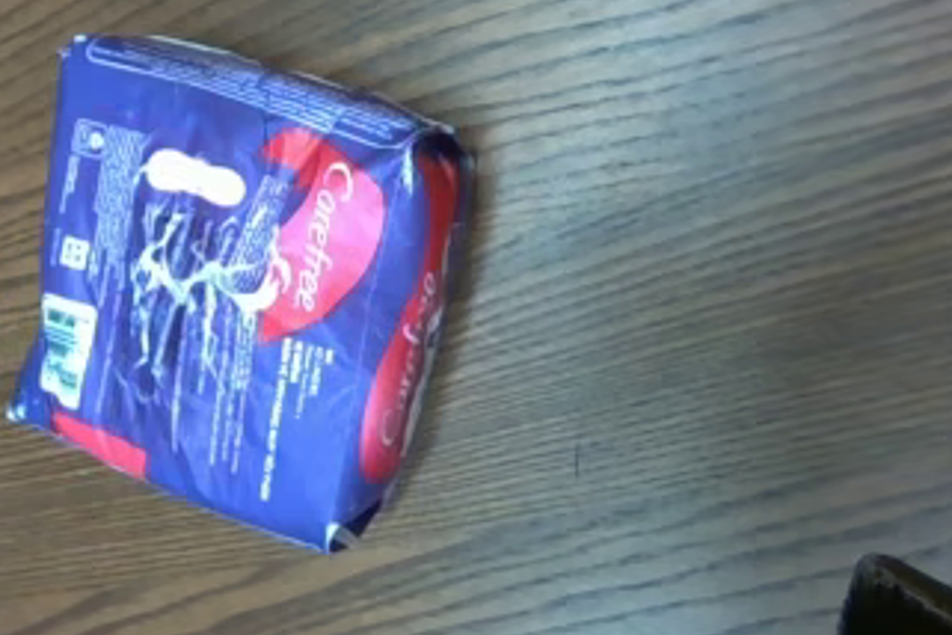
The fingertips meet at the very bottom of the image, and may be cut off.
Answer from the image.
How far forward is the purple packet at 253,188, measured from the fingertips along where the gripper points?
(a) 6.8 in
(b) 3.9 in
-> a
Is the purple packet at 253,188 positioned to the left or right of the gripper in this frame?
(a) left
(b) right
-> a
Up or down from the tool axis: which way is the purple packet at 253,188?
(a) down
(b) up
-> a
